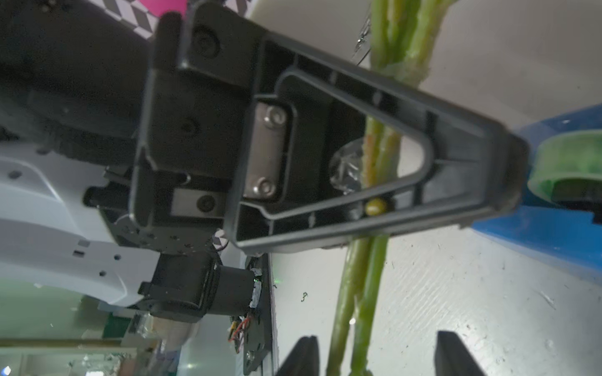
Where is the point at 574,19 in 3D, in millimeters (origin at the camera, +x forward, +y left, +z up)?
(127, -145, 84)

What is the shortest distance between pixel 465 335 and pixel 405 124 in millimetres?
129

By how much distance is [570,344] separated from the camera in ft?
0.322

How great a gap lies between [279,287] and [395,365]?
217 millimetres

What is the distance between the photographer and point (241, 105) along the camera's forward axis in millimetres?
101

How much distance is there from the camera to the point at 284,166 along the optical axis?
0.096m

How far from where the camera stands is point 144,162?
0.099m

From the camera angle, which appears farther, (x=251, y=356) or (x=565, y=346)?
(x=251, y=356)

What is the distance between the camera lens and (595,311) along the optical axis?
0.094 m

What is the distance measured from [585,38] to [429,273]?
14.4 centimetres

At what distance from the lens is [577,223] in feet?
0.247

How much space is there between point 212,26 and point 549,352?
0.172 meters

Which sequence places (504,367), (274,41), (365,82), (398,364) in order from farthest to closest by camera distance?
(398,364), (504,367), (274,41), (365,82)

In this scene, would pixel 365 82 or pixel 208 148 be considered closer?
pixel 365 82

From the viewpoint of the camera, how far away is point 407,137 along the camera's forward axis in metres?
0.062

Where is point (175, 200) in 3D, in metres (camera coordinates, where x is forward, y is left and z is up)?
(0.104, 0.042, -0.004)

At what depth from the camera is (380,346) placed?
0.616 feet
